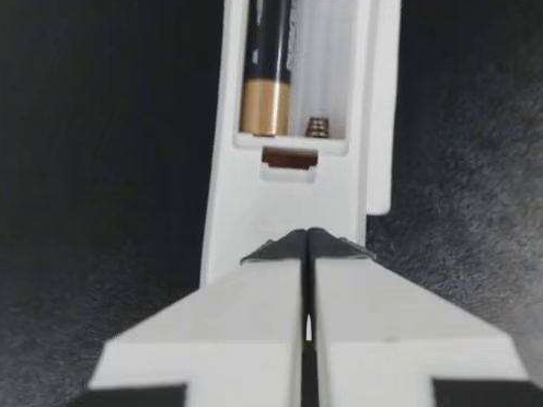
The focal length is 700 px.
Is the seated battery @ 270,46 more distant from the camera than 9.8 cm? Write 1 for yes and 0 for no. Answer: 1
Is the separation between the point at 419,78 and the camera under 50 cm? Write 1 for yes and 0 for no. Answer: 1
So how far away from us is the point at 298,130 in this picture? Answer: 21.3 cm
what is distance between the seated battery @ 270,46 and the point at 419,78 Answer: 5.3 cm
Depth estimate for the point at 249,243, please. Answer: 19.5 cm
